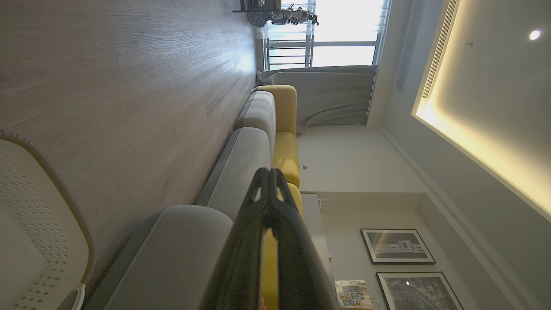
[request] distance from pixel <305, 88> to the yellow-backed sofa at <284, 142> (metres)? Just the number.
[reply] 1.41
[request] distance from the basket at <41, 207> to pixel <397, 243> (metres)? Just the number.
[reply] 2.91
[request] distance from pixel <429, 118> to pixel <458, 60> (metres)? Just the number.
[reply] 0.88
[request] distance from pixel <91, 20> to pixel <491, 100> (metres)? Just the number.
[reply] 3.46
